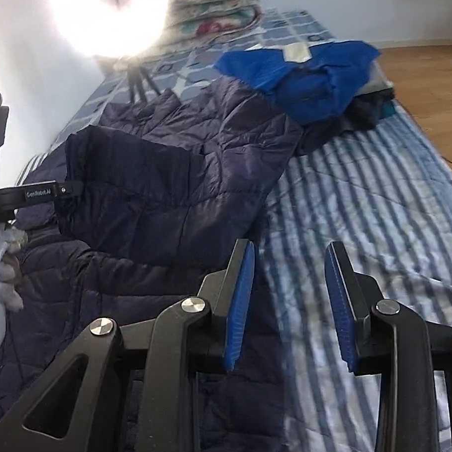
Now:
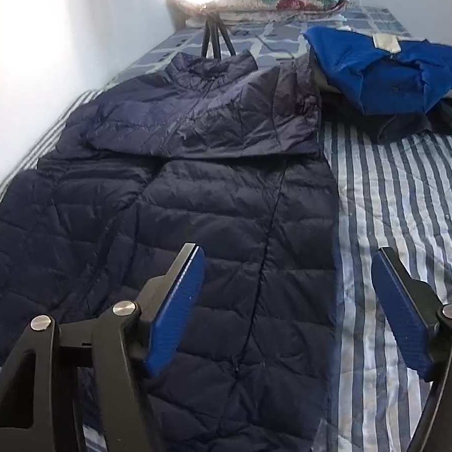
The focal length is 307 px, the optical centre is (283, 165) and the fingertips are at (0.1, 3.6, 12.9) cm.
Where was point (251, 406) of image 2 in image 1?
[224, 416]
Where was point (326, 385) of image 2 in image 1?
[283, 387]
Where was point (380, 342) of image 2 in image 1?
[327, 341]
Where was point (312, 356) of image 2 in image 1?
[264, 363]
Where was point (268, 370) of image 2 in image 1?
[230, 383]
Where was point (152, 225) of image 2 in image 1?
[109, 276]
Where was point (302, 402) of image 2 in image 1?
[262, 405]
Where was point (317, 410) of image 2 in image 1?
[278, 410]
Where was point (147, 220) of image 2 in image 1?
[105, 273]
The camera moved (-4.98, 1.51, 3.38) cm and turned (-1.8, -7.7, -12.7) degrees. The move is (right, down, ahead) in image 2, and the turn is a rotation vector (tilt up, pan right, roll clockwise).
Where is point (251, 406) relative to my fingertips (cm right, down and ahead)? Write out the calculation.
Same point in image 1: (224, 416)
Lens distortion: too large to triangulate
Depth by eye ≈ 19.0 cm
Right of the camera ≈ -2.6 cm
Down from the camera ≈ 19.5 cm
Offset = (right, down, depth) − fingertips = (-2.6, 19.5, 19.0) − (0.1, 3.6, 12.9) = (-2.7, 15.9, 6.1) cm
If I closed now, would that point be between the fingertips? no
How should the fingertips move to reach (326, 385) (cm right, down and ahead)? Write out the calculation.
Same point in image 1: (283, 387)
Lens distortion: too large to triangulate
Depth by eye ≈ 20.6 cm
Right of the camera ≈ 3.6 cm
Down from the camera ≈ 18.5 cm
Offset = (right, down, depth) − fingertips = (3.6, 18.5, 20.6) − (0.1, 3.6, 12.9) = (3.5, 14.9, 7.7) cm
If I closed now, would that point be between the fingertips? no
